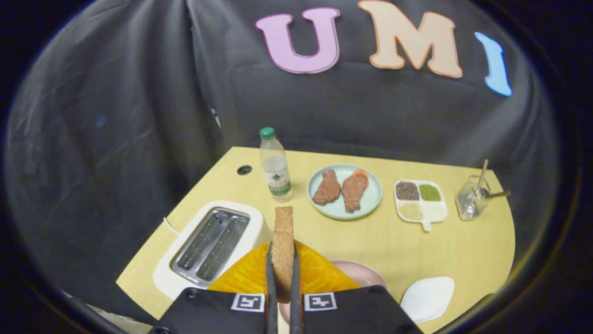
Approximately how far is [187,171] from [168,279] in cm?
64.1

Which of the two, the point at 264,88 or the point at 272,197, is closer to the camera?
the point at 272,197

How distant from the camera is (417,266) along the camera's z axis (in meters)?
0.293

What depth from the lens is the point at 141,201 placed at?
0.516 metres

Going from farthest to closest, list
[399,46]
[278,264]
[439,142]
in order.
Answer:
1. [439,142]
2. [399,46]
3. [278,264]

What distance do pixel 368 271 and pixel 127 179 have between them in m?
0.772

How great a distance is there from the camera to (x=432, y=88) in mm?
432

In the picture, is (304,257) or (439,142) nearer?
(304,257)

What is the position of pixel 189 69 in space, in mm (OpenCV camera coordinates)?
(-415, -445, 562)

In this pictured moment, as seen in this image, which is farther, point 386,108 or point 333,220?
point 386,108

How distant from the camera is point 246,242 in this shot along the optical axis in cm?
22.5

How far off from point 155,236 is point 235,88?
64.8 centimetres

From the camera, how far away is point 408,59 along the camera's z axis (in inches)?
15.81

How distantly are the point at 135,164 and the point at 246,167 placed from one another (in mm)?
422

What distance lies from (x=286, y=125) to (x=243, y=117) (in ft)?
0.614

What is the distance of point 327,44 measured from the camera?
1.486 feet

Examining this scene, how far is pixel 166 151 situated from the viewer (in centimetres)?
59.5

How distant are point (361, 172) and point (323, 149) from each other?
24.6 cm

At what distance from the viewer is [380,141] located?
64.2 cm

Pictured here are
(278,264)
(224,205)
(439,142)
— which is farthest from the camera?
(439,142)

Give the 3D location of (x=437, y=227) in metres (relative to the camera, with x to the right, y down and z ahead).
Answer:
(0.366, 0.176, 0.359)

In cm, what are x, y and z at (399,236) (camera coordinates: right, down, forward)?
(24.6, 18.6, 36.7)

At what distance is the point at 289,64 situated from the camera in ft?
1.761
